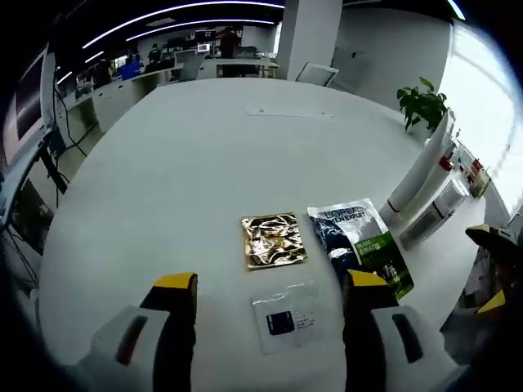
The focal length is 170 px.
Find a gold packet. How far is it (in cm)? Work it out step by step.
Pixel: (273, 237)
Edge pixels: (245, 244), (300, 236)
Span in the image = √((300 - 245)² + (244 - 236)²) = 56 px
Real span ≈ 6.2 cm
Depth = focal length × real span / span in the image = 170 × 6.2 / 56 = 18.8 cm
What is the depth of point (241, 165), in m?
0.264
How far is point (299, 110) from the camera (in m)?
0.469
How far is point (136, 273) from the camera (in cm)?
13.4
